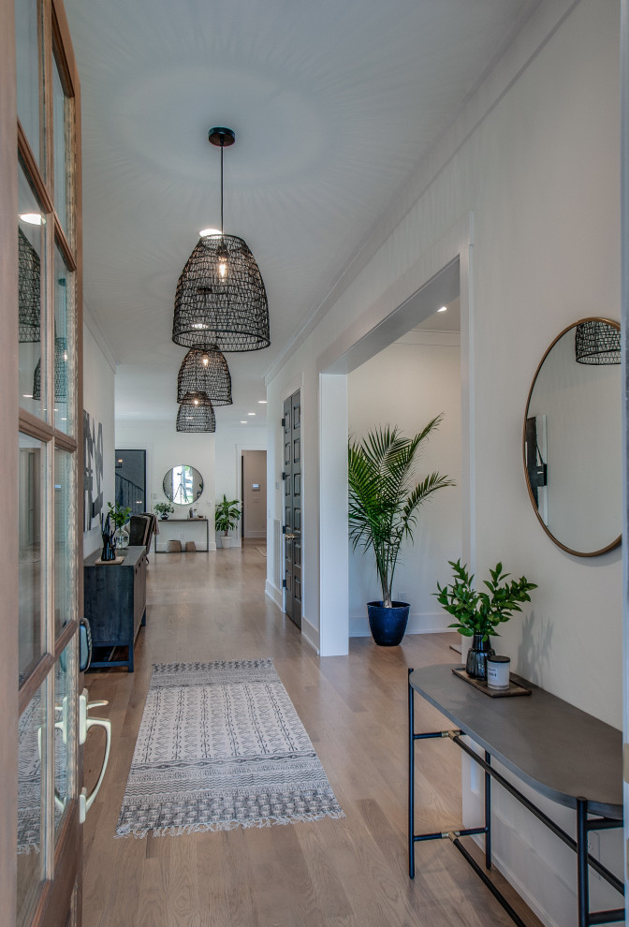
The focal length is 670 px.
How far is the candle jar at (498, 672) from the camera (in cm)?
198.4
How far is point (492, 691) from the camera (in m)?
1.99
